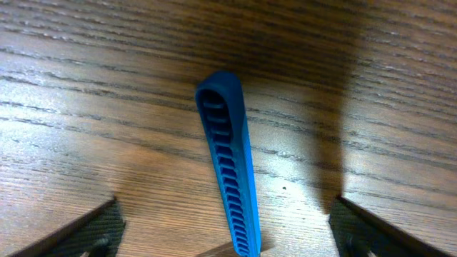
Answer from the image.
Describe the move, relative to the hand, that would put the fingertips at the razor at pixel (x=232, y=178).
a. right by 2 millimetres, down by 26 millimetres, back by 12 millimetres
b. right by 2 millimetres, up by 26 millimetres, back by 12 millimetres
b
